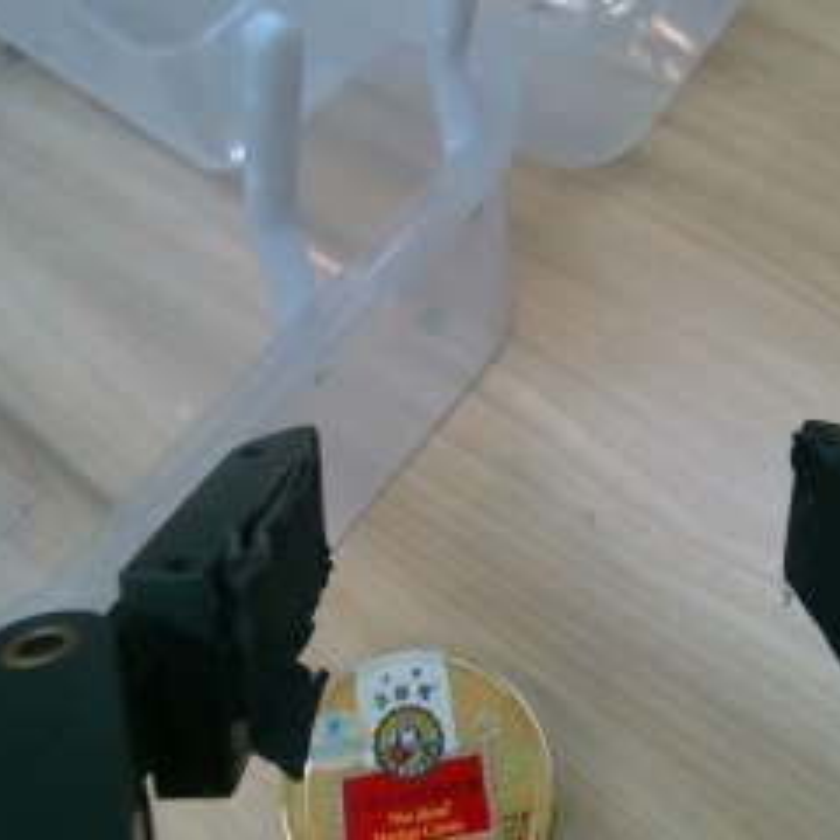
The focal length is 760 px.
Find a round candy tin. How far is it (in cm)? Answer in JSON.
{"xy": [432, 761], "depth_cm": 19.1}
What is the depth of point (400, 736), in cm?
19.4
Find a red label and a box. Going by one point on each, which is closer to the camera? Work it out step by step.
Red label: at (432, 806), depth ≈ 18.6 cm
Box: at (19, 362), depth ≈ 27.5 cm
Compare the depths: 18.6 < 27.5
Closer: red label
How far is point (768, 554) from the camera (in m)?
0.23
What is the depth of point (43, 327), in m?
0.28
